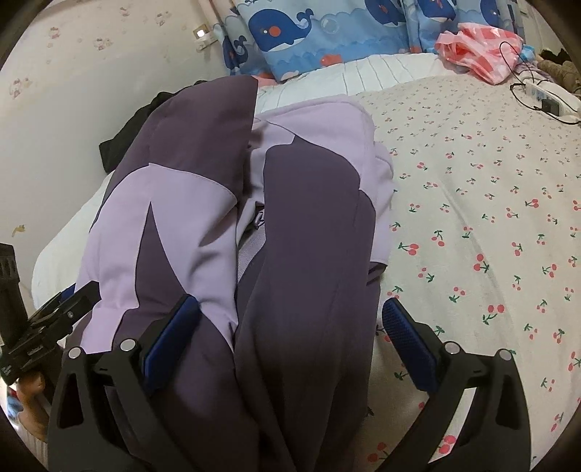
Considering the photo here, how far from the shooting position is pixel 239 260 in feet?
0.465

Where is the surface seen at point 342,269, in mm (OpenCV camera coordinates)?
(24, 15, 98)

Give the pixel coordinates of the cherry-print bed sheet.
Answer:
[490, 217]

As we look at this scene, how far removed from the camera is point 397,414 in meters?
0.087

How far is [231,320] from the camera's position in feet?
0.372

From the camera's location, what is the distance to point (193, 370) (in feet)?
0.259

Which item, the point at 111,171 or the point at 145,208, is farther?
the point at 111,171

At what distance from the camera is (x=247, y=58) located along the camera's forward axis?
2.728 ft

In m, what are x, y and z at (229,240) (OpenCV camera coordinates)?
(-0.038, 0.002, 0.137)

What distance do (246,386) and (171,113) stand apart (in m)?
0.188

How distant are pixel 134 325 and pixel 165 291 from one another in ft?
0.089

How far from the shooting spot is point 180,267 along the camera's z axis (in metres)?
0.112

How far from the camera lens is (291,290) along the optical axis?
95 millimetres

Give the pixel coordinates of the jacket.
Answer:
[290, 225]

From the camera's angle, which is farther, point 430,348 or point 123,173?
point 123,173

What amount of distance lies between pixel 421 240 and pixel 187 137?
0.654 feet

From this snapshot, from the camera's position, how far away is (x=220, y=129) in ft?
0.457

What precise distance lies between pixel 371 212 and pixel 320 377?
85 millimetres

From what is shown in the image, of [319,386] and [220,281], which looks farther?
[220,281]
